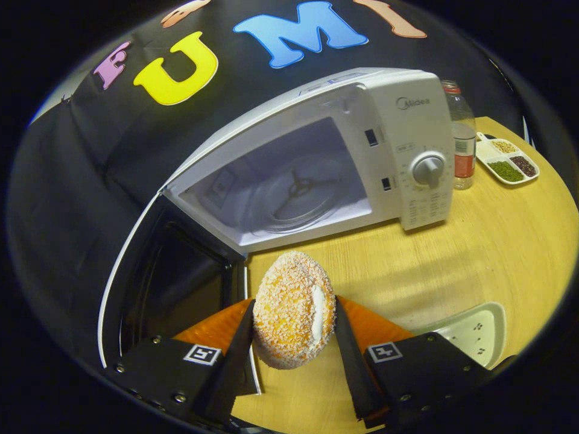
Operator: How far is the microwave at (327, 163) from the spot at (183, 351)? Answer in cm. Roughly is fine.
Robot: 43 centimetres
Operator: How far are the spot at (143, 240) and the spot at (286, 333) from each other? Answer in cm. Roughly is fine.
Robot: 21 centimetres
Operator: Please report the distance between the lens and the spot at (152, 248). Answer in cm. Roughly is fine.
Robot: 20 centimetres
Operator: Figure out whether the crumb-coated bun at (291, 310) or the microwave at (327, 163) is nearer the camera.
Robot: The crumb-coated bun
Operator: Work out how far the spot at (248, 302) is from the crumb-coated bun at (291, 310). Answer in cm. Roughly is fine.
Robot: 4 centimetres
